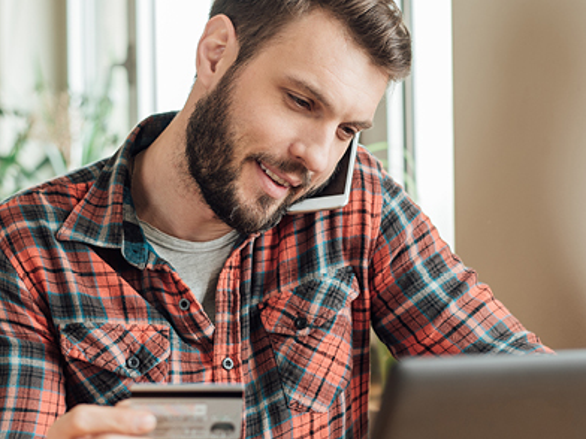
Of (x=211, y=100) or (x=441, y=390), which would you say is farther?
(x=211, y=100)

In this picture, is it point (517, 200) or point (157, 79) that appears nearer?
point (517, 200)

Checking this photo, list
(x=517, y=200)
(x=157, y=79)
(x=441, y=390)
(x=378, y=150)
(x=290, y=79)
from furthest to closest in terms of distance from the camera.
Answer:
(x=157, y=79)
(x=378, y=150)
(x=517, y=200)
(x=290, y=79)
(x=441, y=390)

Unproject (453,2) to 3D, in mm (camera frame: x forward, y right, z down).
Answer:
(1370, 263, -354)

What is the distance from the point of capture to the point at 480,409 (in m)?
0.46

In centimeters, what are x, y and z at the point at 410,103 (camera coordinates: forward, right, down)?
(199, 28, -27)

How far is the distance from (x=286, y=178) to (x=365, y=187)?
6.8 inches

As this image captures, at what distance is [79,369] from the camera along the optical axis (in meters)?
1.05

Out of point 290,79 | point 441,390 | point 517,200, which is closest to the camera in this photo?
point 441,390

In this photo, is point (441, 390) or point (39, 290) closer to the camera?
point (441, 390)

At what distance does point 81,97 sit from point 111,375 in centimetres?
217

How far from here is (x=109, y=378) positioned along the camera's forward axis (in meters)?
1.06

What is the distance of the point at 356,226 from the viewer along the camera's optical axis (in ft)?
3.90

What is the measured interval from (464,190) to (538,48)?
0.28 m

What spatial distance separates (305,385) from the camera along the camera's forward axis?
1107 millimetres

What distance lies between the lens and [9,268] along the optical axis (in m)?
1.04

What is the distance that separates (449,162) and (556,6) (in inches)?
30.9

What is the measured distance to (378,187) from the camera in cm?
122

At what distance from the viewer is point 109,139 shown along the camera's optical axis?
306 cm

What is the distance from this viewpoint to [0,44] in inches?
129

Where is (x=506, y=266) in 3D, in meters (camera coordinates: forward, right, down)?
(1.26, 0.32, 0.07)

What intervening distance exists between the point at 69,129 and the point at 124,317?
2.08 meters

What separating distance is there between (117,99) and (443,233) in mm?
1760
